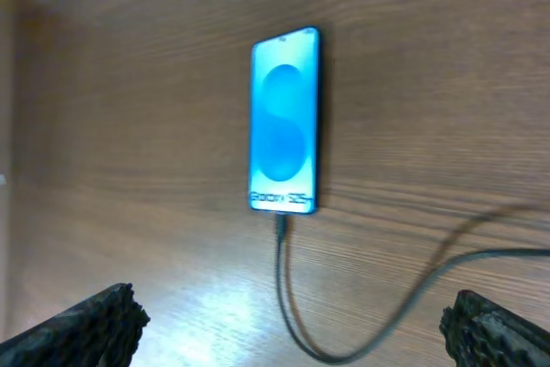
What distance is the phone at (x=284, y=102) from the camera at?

11.5 in

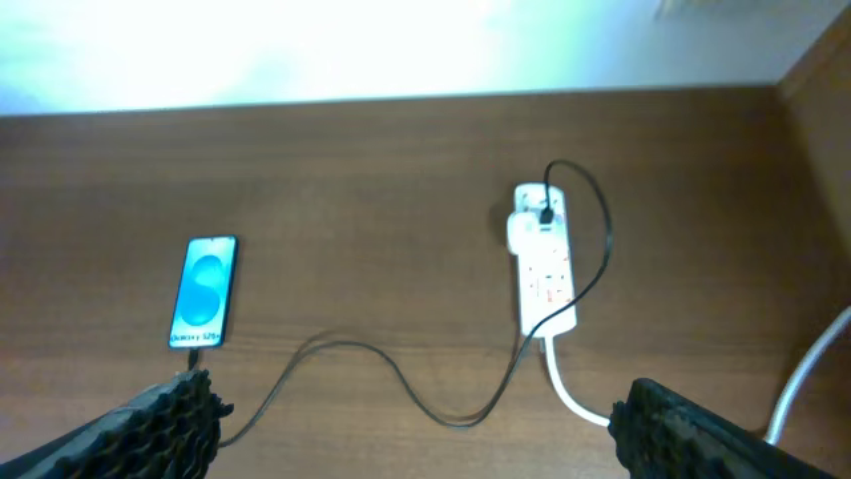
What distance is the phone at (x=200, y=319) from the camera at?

22.7 in

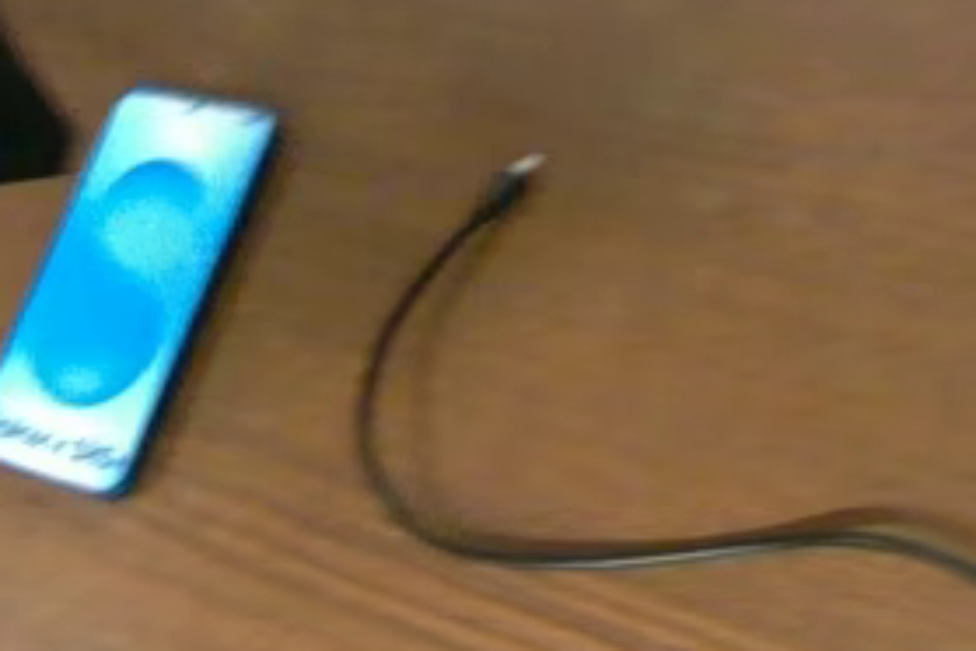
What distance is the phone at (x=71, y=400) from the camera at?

16.5 in

